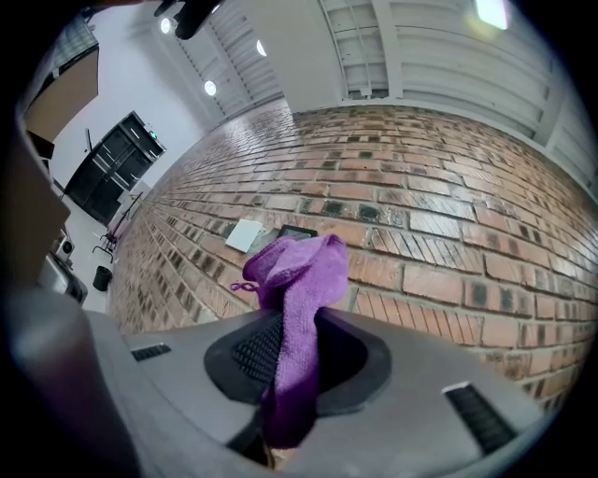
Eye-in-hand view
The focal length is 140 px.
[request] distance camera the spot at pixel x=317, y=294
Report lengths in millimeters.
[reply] 95 mm
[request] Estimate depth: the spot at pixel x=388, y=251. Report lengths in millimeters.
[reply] 231 mm
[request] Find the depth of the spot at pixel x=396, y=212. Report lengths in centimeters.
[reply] 26 cm
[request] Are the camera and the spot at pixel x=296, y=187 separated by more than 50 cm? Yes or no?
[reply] no
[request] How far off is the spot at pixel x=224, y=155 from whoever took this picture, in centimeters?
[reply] 94 cm
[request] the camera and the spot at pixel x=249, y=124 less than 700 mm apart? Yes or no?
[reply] no
